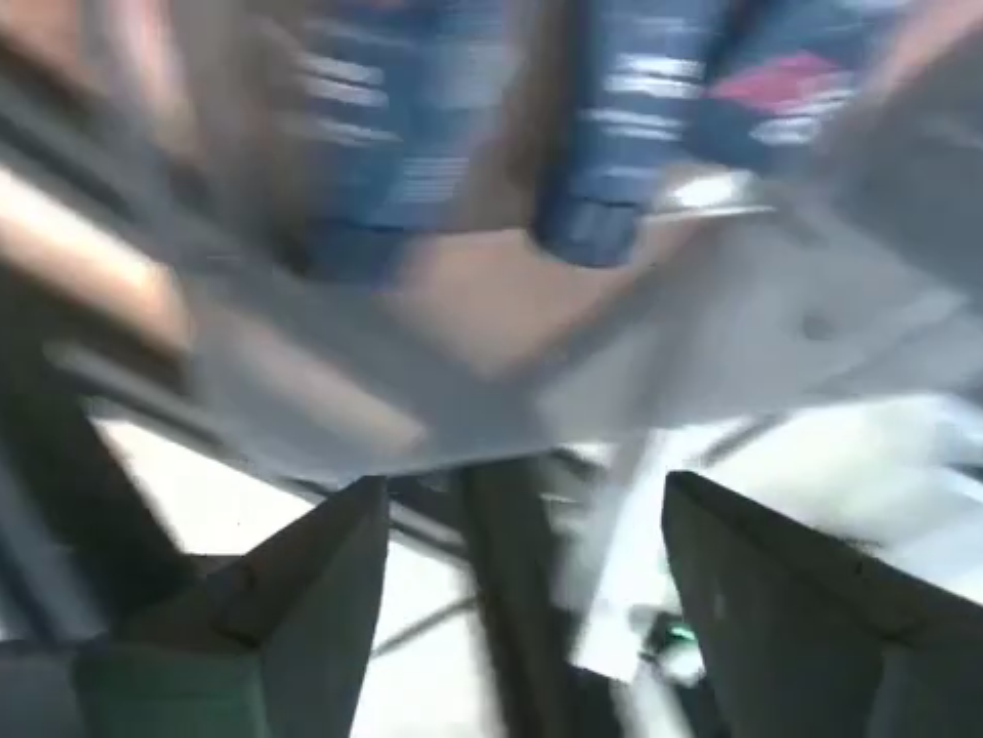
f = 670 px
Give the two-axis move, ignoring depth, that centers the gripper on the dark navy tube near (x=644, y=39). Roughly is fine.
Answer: right: 2 cm, up: 7 cm
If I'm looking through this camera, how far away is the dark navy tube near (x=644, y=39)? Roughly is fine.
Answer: 13 cm
